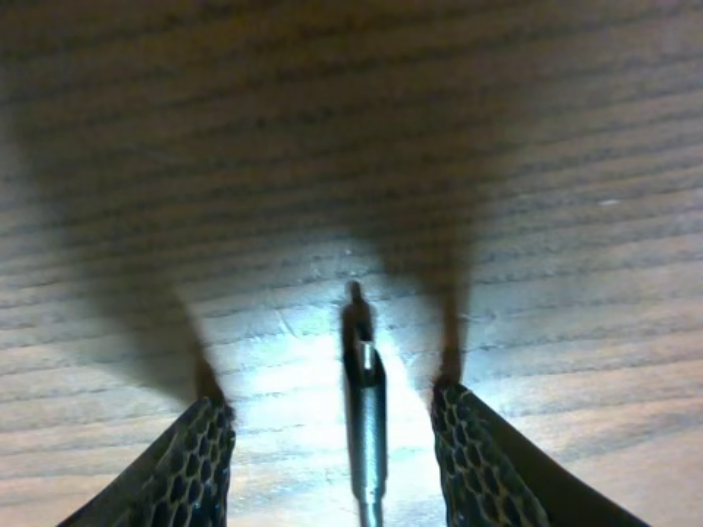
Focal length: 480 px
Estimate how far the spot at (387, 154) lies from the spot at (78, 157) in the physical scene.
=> ~4.1 centimeters
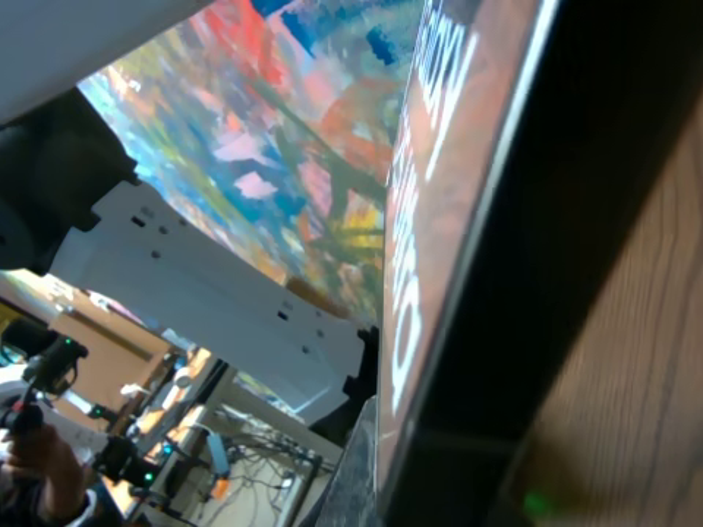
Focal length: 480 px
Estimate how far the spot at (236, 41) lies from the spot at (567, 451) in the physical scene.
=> ~90.8 centimeters
